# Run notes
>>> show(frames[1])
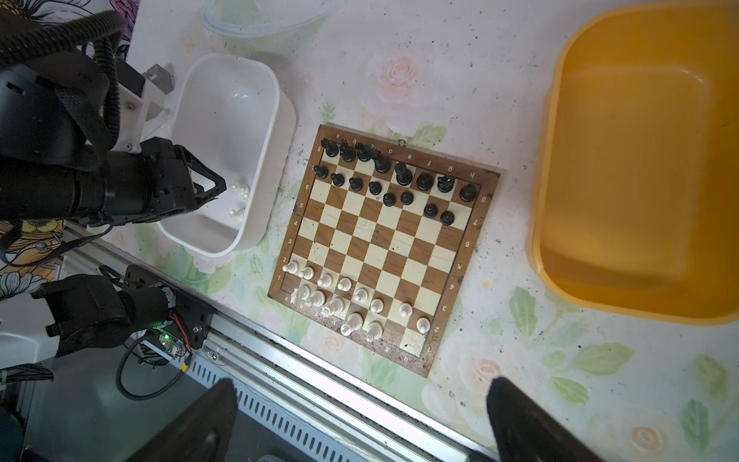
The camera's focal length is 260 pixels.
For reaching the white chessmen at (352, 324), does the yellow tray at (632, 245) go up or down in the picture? down
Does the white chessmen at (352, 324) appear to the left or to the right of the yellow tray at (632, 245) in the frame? left
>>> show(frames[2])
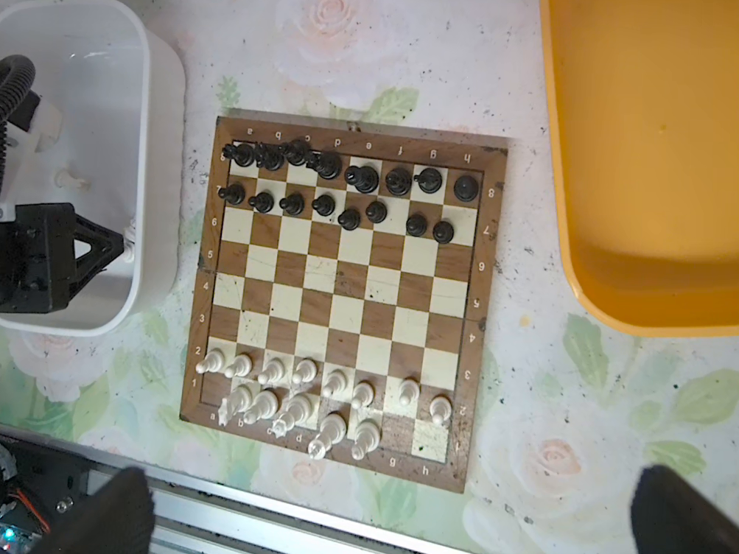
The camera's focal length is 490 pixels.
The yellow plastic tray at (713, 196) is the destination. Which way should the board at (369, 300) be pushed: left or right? right
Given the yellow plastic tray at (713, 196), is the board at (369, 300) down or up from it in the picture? down
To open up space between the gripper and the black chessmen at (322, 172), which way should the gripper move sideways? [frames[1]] right
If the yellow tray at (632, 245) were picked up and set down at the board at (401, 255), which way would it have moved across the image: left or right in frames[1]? left
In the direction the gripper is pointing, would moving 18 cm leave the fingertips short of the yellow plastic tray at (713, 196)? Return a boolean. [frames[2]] true
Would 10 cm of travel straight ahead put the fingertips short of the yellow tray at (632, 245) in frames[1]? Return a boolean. true
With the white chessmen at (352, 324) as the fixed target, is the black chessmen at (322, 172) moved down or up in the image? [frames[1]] down
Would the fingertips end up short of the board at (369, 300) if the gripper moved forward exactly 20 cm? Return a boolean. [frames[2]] true
